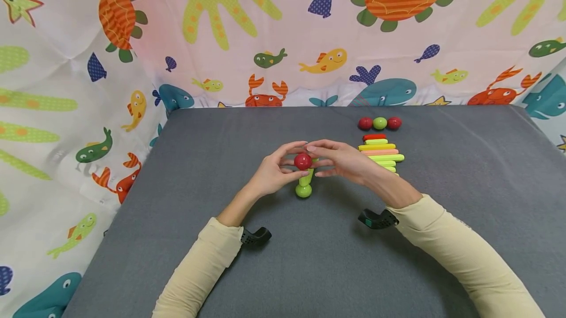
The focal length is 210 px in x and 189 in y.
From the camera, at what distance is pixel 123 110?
468 millimetres

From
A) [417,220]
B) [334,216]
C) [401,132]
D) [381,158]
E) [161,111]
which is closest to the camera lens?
[417,220]

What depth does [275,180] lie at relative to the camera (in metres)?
0.387

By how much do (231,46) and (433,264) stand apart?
64.9cm

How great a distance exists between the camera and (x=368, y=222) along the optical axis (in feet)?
1.160

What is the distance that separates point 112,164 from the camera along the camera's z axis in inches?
18.31

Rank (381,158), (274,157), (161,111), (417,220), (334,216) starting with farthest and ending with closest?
(161,111) > (381,158) > (334,216) > (274,157) > (417,220)

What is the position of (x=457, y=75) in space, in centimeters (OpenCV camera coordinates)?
(43.7, -23.2, 53.3)

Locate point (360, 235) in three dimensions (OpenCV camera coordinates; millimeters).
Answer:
(152, 162, 412)

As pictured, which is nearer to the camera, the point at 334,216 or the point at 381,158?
the point at 334,216

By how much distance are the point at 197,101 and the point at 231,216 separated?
46.6cm

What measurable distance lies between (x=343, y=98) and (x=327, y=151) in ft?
1.047

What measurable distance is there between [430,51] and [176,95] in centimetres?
69.1

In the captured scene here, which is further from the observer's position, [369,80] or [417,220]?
[369,80]

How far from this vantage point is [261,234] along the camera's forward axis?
38.2 centimetres

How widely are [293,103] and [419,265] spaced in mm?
515

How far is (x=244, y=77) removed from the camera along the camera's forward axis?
58.6 cm

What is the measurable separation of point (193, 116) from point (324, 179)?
0.455 m

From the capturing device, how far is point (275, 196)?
476 millimetres

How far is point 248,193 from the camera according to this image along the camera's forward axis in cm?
37.7

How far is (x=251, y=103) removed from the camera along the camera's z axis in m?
0.654

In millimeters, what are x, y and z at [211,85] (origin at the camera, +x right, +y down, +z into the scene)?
(-199, -232, 607)

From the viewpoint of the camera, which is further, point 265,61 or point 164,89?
point 164,89
